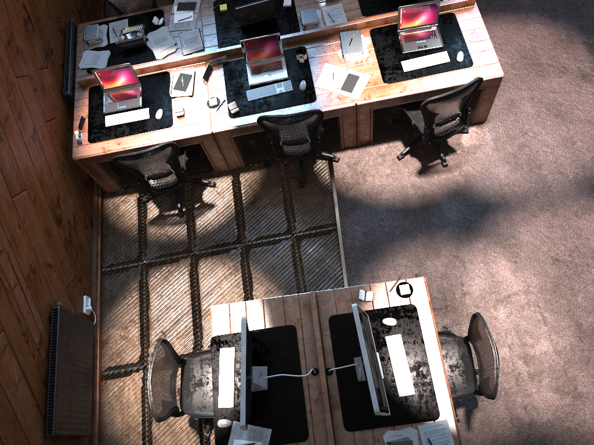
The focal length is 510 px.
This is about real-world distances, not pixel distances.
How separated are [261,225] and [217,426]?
2.06 m

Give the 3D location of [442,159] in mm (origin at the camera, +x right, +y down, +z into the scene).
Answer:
(1464, -640, 5181)

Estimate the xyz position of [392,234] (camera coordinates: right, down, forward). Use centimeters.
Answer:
(93, 12, 500)

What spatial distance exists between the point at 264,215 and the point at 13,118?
238 centimetres

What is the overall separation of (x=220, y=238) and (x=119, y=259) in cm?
105

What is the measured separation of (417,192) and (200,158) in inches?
92.0

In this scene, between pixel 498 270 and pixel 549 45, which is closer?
pixel 498 270

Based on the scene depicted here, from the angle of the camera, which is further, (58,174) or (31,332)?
(58,174)

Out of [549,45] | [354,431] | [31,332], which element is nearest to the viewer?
[354,431]

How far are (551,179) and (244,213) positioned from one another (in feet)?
10.0

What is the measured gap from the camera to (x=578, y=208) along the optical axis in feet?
16.0

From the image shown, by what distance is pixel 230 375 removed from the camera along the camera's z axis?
3.90 m

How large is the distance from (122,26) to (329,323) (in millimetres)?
3877

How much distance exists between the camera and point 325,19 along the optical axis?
5.21m

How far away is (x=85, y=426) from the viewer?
170 inches

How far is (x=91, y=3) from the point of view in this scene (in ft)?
21.1

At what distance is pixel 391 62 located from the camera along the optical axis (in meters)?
4.89

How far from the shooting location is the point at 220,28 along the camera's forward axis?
17.5 ft

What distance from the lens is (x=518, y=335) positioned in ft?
14.7

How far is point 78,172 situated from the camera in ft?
17.2

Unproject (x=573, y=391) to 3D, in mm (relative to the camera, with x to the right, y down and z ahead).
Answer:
(2295, 1401, 4262)

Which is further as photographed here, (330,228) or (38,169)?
(330,228)

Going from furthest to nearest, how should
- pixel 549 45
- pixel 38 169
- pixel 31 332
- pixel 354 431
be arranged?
pixel 549 45, pixel 38 169, pixel 31 332, pixel 354 431
